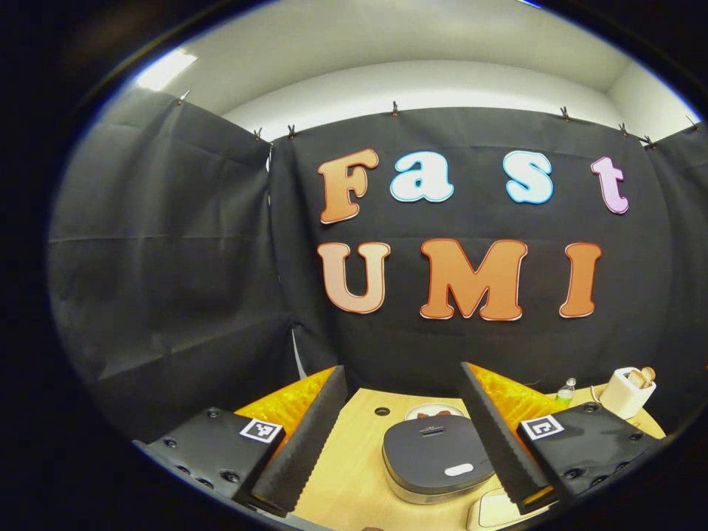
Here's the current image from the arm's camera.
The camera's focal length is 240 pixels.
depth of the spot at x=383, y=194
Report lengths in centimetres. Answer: 84.4
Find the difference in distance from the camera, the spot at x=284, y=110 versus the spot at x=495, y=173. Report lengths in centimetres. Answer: 35.1
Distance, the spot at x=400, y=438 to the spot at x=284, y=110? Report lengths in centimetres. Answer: 159.7
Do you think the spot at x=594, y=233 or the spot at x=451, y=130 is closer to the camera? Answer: spot at x=594, y=233
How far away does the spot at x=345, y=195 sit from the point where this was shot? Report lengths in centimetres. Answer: 91.1
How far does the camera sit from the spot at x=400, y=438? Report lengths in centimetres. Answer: 34.7
